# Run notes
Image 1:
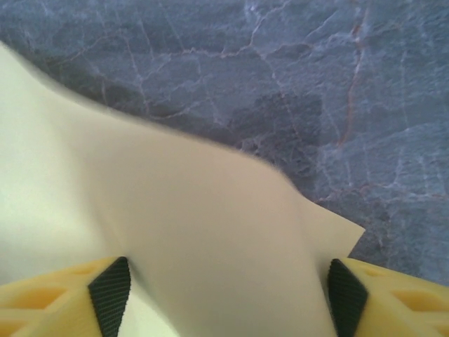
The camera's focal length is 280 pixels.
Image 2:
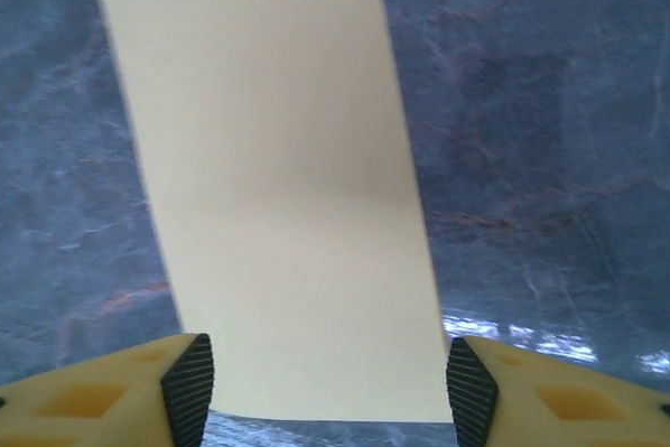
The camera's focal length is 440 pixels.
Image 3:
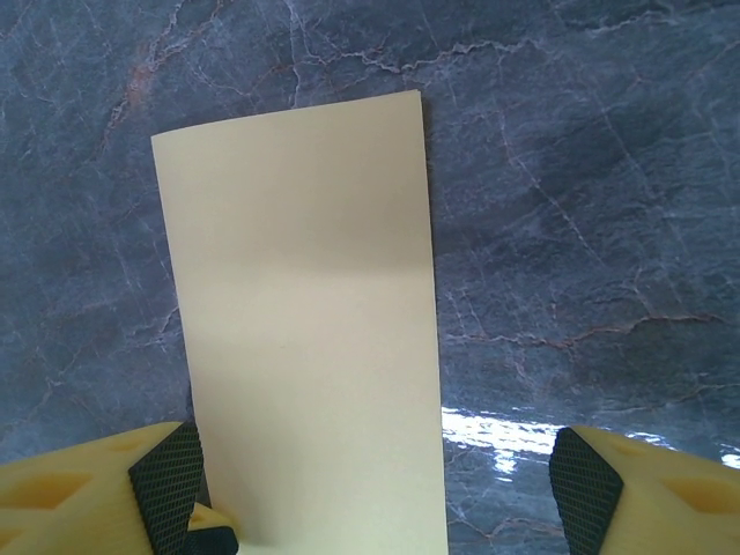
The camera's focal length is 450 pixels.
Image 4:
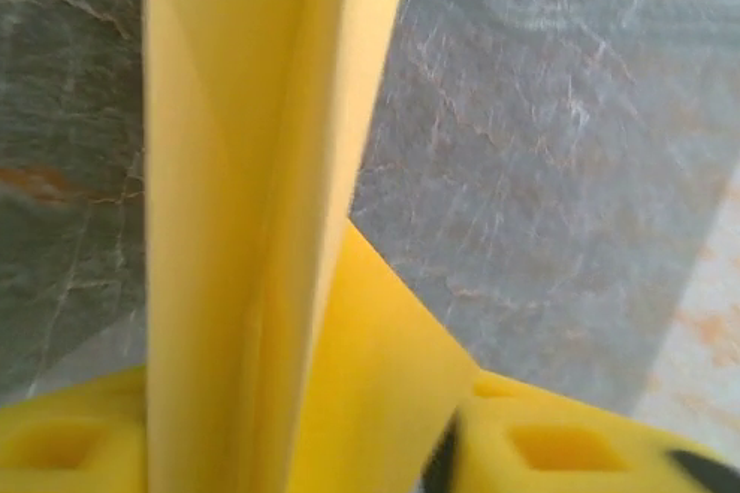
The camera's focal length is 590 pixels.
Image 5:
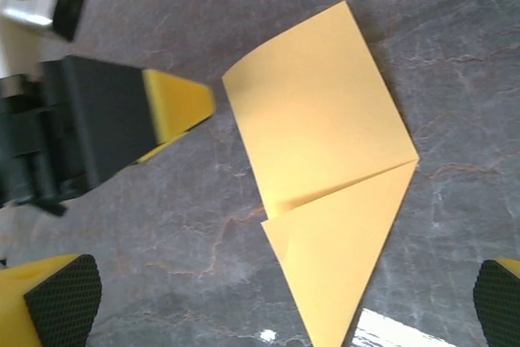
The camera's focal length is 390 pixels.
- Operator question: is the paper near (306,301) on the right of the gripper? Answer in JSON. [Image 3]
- {"estimate": false}
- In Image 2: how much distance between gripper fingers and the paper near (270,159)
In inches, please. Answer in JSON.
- {"estimate_in": 3}
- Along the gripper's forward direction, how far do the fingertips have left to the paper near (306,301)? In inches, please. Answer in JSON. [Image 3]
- {"estimate_in": 2}
